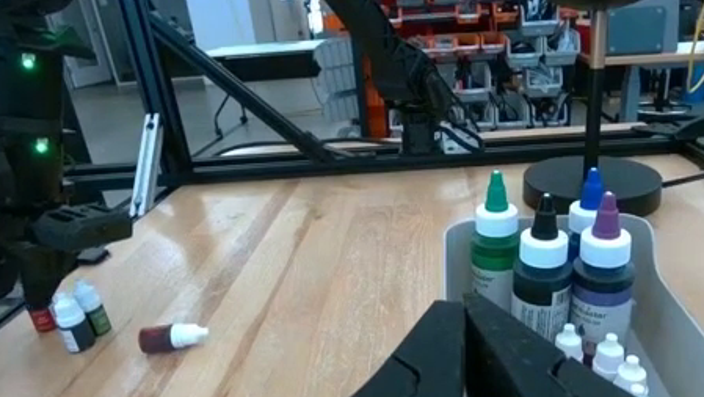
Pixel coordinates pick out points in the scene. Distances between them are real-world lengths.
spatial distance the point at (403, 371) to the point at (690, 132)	0.731 m.
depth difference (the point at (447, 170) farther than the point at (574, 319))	0.411 m.
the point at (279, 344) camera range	0.384 m.
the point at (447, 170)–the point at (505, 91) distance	1.557 m.
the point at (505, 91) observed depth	2.106 m.
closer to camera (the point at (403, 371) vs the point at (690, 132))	The point at (403, 371).
